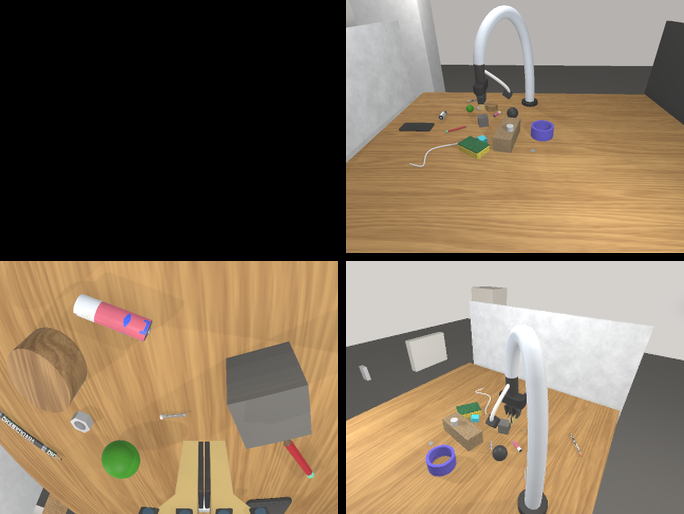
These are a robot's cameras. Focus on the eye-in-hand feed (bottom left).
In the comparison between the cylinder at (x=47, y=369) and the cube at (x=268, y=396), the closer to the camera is the cube.
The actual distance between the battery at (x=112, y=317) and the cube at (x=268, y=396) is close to ninety-nine millimetres.
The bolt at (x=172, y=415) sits one hundred ninety-nine millimetres from the camera.
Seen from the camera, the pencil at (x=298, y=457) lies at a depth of two hundred seven millimetres.
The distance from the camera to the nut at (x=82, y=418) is two hundred nineteen millimetres.
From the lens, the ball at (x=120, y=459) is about two hundred fourteen millimetres away.
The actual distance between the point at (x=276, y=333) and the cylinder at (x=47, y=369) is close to one hundred fifty-five millimetres.
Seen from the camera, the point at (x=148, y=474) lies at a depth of two hundred eighty-eight millimetres.
